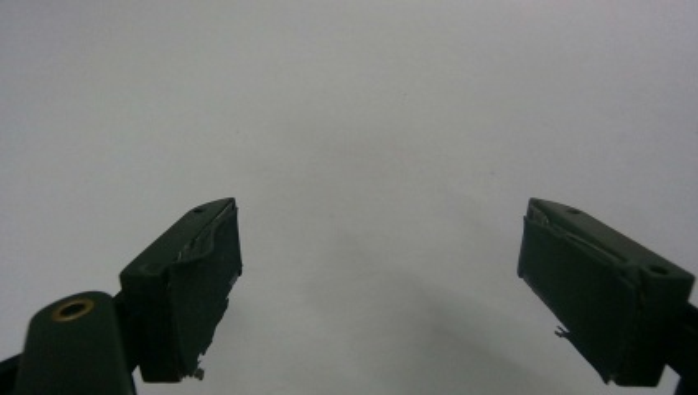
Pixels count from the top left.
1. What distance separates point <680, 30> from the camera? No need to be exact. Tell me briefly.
Approximately 0.23 meters.
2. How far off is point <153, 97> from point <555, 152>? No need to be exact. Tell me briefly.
I get 0.19 meters.
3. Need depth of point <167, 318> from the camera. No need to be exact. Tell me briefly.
Maybe 0.07 meters.
